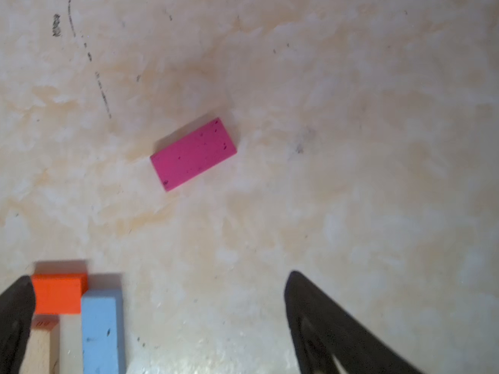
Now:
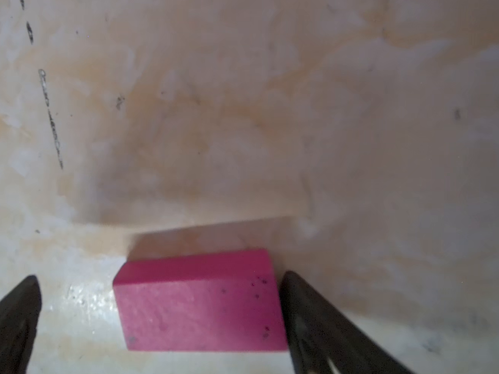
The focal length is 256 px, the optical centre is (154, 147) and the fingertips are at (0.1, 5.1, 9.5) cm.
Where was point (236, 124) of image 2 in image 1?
[193, 75]
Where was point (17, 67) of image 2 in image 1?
[83, 74]
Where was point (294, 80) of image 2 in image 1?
[212, 52]
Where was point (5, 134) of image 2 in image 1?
[76, 109]
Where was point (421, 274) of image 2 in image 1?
[283, 118]
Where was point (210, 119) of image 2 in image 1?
[181, 76]
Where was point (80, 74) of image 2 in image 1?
[117, 69]
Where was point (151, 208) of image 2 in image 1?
[161, 124]
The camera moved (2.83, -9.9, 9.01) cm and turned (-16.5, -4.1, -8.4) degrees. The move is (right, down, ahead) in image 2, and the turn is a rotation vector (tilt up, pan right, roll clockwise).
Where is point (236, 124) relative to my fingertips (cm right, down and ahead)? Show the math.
Match in image 1: (193, 75)
Lens distortion: small, but non-square pixels can throw off triangulation
Depth ≈ 9.5 cm
Right of the camera = (x − centre x) × depth / focal length = (236 − 154) × 9.5 / 256 = 3.0 cm
Down from the camera = (y − centre y) × depth / focal length = (124 − 147) × 9.5 / 256 = -0.9 cm
Offset = (right, down, depth) − fingertips = (3.0, -0.9, 9.5) − (0.1, 5.1, 9.5) = (2.9, -6.0, 0.0) cm
Would the fingertips close on that exact spot? no
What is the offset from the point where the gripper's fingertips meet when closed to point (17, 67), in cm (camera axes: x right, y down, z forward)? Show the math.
Match in image 1: (83, 74)
Lens distortion: small
Without the rotation = (83, 74) rotated by (16.5, 4.1, 8.4) degrees = (112, -23)
Shift in x = 112 − 17 = 95 px
Pixels from centre = 112 − 154 = -42 px
Depth = (focal length × move right − pixels from centre × move ahead) / shift = (256 × 2.83 − (-42) × 9.01) / 95 = (724.48 − (-378.42)) / 95 = 1102.9 / 95 = 11.6 cm
Right of the camera ≈ -6.2 cm
Down from the camera ≈ -3.4 cm
Offset = (right, down, depth) − fingertips = (-6.2, -3.4, 11.6) − (0.1, 5.1, 9.5) = (-6.3, -8.5, 2.1) cm
Would the fingertips close on that exact spot? no
